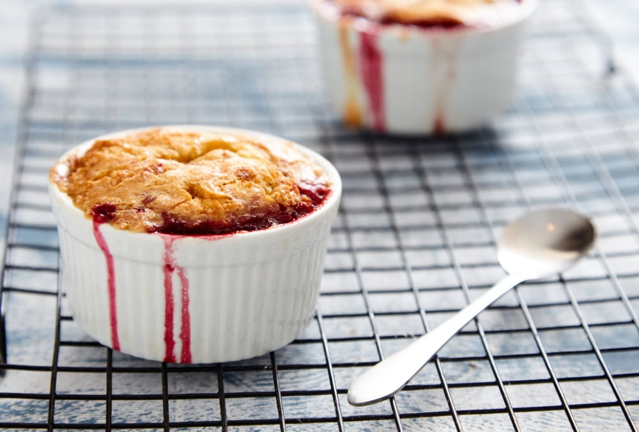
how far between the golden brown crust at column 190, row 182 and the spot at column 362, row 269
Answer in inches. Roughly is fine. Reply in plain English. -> The distance from the golden brown crust at column 190, row 182 to the spot at column 362, row 269 is 4 inches.
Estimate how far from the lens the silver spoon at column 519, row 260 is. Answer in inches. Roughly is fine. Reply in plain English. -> The depth at the silver spoon at column 519, row 260 is 17 inches.
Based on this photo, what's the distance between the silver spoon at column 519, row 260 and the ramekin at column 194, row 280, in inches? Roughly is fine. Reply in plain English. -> distance from the silver spoon at column 519, row 260 to the ramekin at column 194, row 280 is roughly 5 inches
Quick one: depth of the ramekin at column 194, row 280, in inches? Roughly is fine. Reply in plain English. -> The z-distance from the camera to the ramekin at column 194, row 280 is 14 inches.
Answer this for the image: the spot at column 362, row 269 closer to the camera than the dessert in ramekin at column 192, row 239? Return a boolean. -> False
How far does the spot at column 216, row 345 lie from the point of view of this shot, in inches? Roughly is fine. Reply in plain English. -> From the lens, the spot at column 216, row 345 is about 15 inches away.
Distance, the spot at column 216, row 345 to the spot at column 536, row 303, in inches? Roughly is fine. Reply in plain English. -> The direct distance between the spot at column 216, row 345 and the spot at column 536, row 303 works out to 5 inches.
